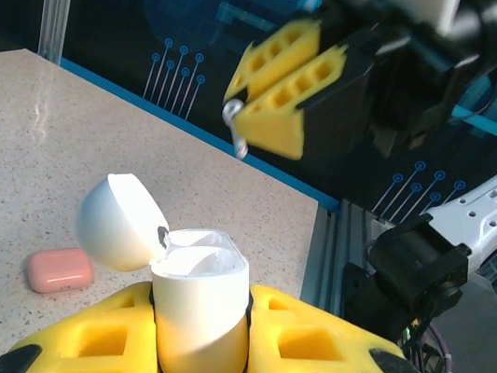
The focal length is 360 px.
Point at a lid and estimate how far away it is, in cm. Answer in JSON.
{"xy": [122, 227], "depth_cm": 7.1}
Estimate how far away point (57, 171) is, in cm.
49.3
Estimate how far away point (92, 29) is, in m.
0.799
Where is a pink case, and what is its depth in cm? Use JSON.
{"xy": [61, 269], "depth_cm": 34.3}
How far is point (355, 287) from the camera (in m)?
0.491
